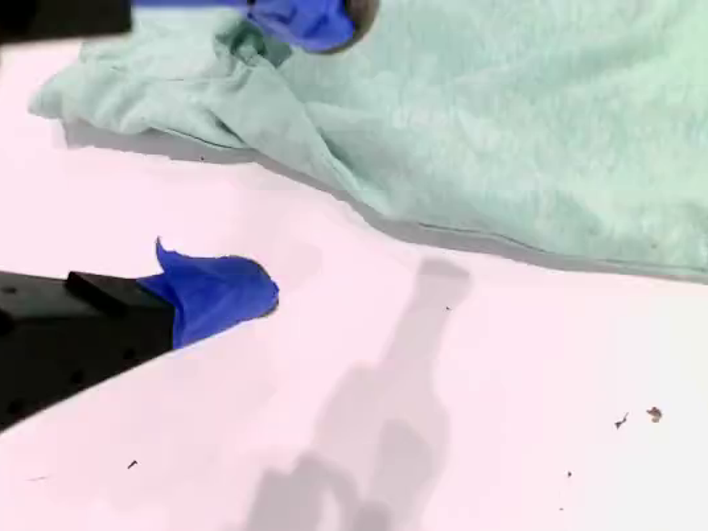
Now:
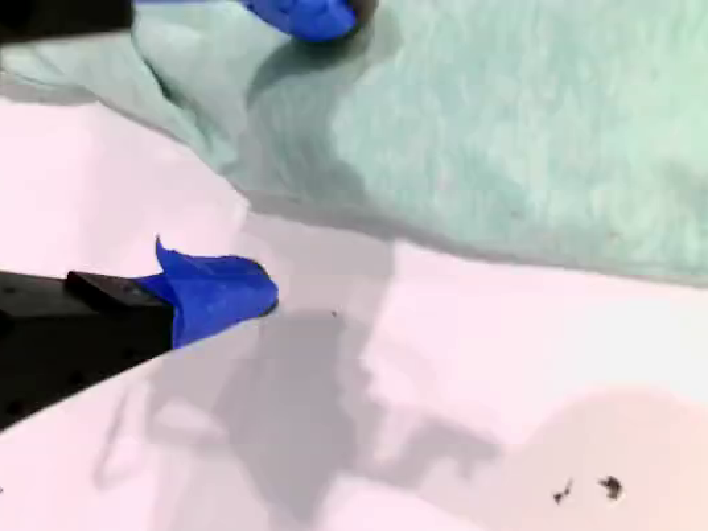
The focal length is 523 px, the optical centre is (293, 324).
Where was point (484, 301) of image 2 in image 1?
[557, 296]
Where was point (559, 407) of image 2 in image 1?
[615, 364]
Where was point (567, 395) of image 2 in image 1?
[621, 356]
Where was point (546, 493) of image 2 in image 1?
[608, 422]
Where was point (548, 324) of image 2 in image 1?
[605, 309]
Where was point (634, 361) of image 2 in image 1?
[667, 331]
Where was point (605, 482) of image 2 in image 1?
[650, 411]
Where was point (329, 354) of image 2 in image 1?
[435, 337]
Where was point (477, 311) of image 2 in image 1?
[552, 302]
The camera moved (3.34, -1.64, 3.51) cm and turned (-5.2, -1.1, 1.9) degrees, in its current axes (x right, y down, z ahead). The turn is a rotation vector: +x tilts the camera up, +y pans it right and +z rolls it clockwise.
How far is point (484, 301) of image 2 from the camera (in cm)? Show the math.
Match in image 1: (557, 296)
Lens distortion: small
Without the rotation = (557, 296) rotated by (5.2, 1.1, -1.9) degrees = (571, 238)
Parallax in x = 571 - 484 = 87 px
Pixels from centre = 571 - 293 = 278 px
Depth = (focal length · move right - pixels from centre · move ahead) / parallax = (523 · 3.34 - 278 · 3.51) / 87 = (1746.82 - 975.78) / 87 = 771.04 / 87 = 8.9 cm
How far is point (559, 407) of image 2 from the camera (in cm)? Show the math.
Match in image 1: (615, 364)
Lens distortion: small
Without the rotation = (615, 364) rotated by (5.2, 1.1, -1.9) degrees = (629, 306)
Parallax in y = 306 - 407 = -101 px
Pixels from centre = 306 - 324 = -18 px
Depth = (focal length · move down - pixels from centre · move ahead) / parallax = (523 · (-1.64) - (-18) · 3.51) / (-101) = (-857.72 - (-63.18)) / (-101) = -794.54 / (-101) = 7.9 cm
